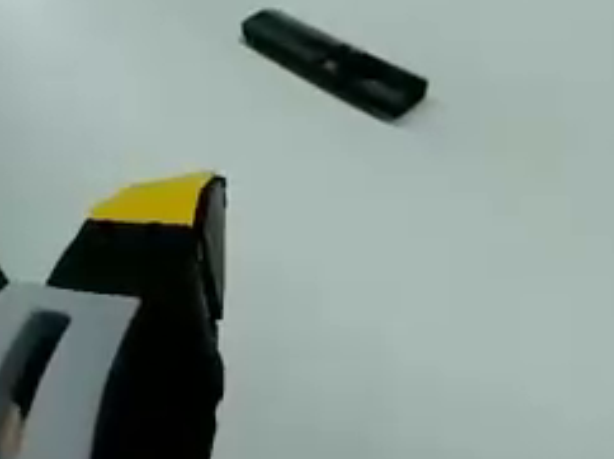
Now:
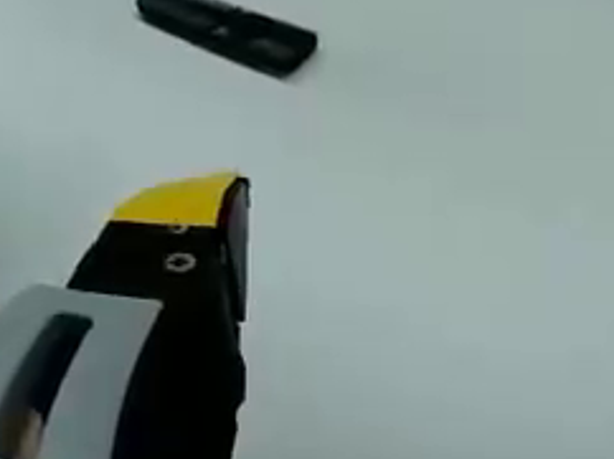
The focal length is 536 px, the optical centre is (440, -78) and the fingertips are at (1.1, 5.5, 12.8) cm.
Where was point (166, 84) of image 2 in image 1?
[269, 114]
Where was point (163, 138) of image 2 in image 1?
[261, 166]
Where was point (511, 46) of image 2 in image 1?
out of view
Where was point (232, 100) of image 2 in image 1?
[337, 137]
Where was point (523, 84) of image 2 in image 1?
out of view
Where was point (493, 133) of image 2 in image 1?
[595, 196]
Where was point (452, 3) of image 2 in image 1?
[563, 62]
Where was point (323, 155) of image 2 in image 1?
[425, 203]
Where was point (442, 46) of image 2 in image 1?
[551, 105]
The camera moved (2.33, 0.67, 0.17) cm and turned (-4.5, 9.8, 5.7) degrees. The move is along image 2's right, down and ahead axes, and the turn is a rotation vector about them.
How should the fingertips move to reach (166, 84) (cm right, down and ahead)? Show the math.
Same point in image 1: (269, 114)
Lens distortion: too large to triangulate
Depth by eye ≈ 29.1 cm
Right of the camera ≈ -17.1 cm
Down from the camera ≈ 10.1 cm
Offset = (right, down, depth) − fingertips = (-17.1, 10.1, 29.1) − (1.1, 5.5, 12.8) = (-18.2, 4.6, 16.3) cm
Is that point where the fingertips would close? no
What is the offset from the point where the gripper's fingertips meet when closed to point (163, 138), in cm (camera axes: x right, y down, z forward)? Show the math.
Same point in image 1: (261, 166)
Lens distortion: too large to triangulate
Depth by eye ≈ 25.1 cm
Right of the camera ≈ -15.4 cm
Down from the camera ≈ 12.0 cm
Offset = (right, down, depth) − fingertips = (-15.4, 12.0, 25.1) − (1.1, 5.5, 12.8) = (-16.5, 6.5, 12.3) cm
Is that point where the fingertips would close? no
